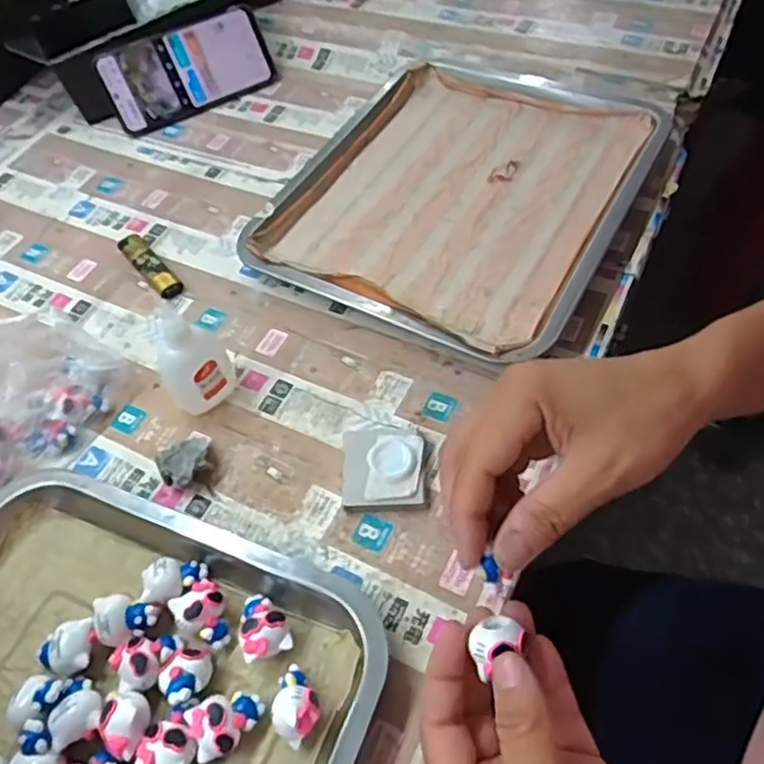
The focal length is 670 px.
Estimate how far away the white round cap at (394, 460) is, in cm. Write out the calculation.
Edge pixels: (366, 457), (420, 457)
Actual size across the view ≈ 3.3 cm
Size in the image = 420 − 366 = 54 px
Depth = focal length × actual size / size in the image = 670 × 3.3 / 54 = 40.9 cm
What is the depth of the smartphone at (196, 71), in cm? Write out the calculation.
Edge pixels: (108, 98), (262, 36)
Actual size across the view ≈ 16.6 cm
Size in the image = √((262 − 108)² + (98 − 36)²) = 166 px
Depth = focal length × actual size / size in the image = 670 × 16.6 / 166 = 67.0 cm
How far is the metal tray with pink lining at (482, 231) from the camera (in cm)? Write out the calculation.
Edge pixels: (303, 168), (588, 285)
Actual size across the view ≈ 25.7 cm
Size in the image = √((588 − 303)² + (285 − 168)²) = 308 px
Depth = focal length × actual size / size in the image = 670 × 25.7 / 308 = 55.9 cm
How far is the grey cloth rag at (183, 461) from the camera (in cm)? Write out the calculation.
Edge pixels: (154, 459), (211, 459)
Actual size across the view ≈ 3.6 cm
Size in the image = 211 − 154 = 57 px
Depth = focal length × actual size / size in the image = 670 × 3.6 / 57 = 42.3 cm
